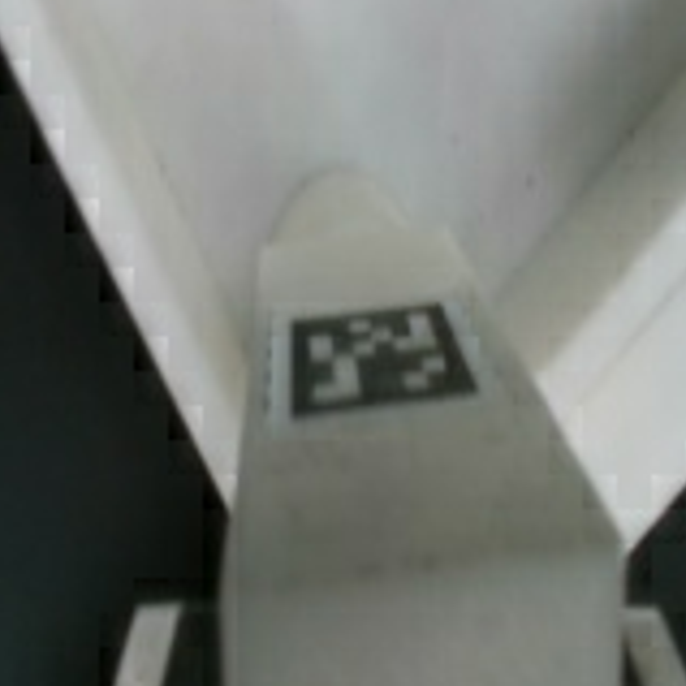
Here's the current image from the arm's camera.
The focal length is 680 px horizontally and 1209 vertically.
<question>How far back from the lens is the spot at pixel <243, 28>?</question>
<answer>Roughly 0.128 metres.</answer>
<question>Estimate how far from the lens the spot at pixel <532, 97> is.</question>
<answer>Roughly 0.137 metres.</answer>
<question>Can you tell how far the spot at pixel <10, 420> is from the camera?</question>
<answer>Roughly 0.139 metres.</answer>
<question>What's the distance between the spot at pixel <532, 97> and the spot at pixel <243, 28>?</question>
<answer>Roughly 0.058 metres.</answer>
<question>Work out how far the spot at pixel <355, 40> is from the camera's viewpoint.</question>
<answer>Roughly 0.131 metres.</answer>
<question>Is the distance from the camera to the spot at pixel <683, 446> smaller than the distance from the camera to the spot at pixel <191, 588>? (Y/N)</question>
<answer>Y.</answer>
<question>Has the spot at pixel <200, 204> got more than 0.2 metres of space between it and the camera? (Y/N)</question>
<answer>N.</answer>
